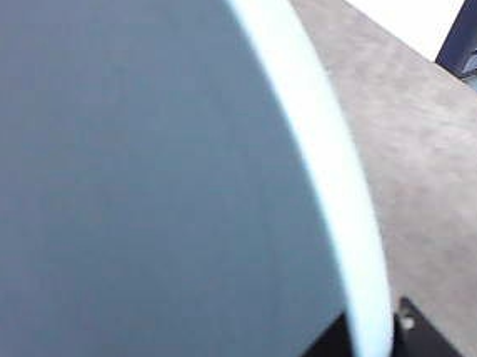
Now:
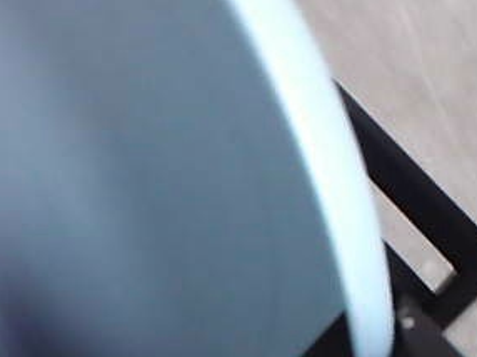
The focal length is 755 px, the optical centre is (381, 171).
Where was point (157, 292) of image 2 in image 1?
out of view
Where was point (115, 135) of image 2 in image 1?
out of view
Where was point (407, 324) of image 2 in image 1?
on the gripper
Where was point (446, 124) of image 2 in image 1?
hidden
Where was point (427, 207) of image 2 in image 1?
out of view
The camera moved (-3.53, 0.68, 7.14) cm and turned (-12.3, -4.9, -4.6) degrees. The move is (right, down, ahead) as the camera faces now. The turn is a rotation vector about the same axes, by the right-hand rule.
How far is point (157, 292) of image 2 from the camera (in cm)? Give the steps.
In image 1: out of view, so can't triangulate
Depth ≈ 16.4 cm
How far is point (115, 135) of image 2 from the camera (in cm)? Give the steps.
In image 1: out of view, so can't triangulate
Depth ≈ 15.5 cm
